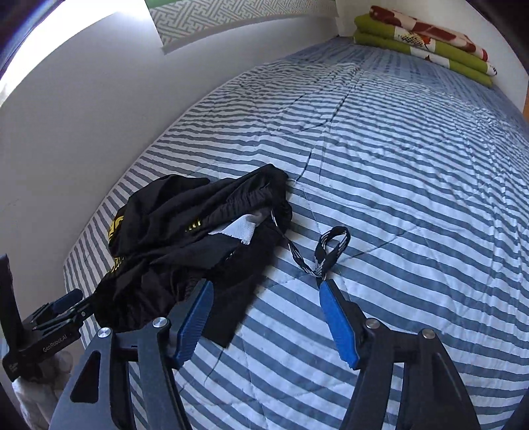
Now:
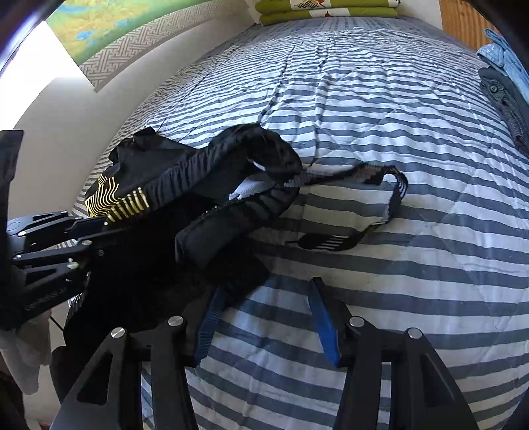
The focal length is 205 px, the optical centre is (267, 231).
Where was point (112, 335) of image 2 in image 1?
on the gripper
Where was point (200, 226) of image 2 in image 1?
moved
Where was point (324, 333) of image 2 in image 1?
on the gripper
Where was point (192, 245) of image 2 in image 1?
moved
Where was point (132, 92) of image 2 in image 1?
[203, 72]
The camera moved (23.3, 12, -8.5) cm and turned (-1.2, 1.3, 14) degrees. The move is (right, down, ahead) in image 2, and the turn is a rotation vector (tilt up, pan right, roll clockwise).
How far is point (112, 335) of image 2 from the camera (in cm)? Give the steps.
Match in image 1: it moves with the camera, so can't triangulate
Estimated depth ≈ 5.8 cm
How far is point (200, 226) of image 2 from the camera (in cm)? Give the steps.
Match in image 1: it moved, so can't triangulate
Estimated depth ≈ 11.8 cm
